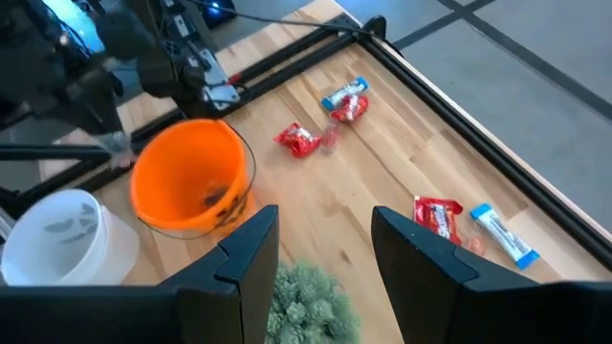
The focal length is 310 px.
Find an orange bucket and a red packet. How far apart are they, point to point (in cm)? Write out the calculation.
Orange bucket: pixel (192, 181), depth ≈ 51.9 cm
Red packet: pixel (296, 138), depth ≈ 54.6 cm
Gap across the image ≈ 18.9 cm
Depth gap = 54.6 − 51.9 = 2.7 cm
Straight-line distance = √(gap across the image² + depth gap²) = √(18.9² + 2.7²) = 19.1 cm
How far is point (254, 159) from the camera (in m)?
0.57
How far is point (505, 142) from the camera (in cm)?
140.1
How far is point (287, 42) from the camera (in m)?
0.71
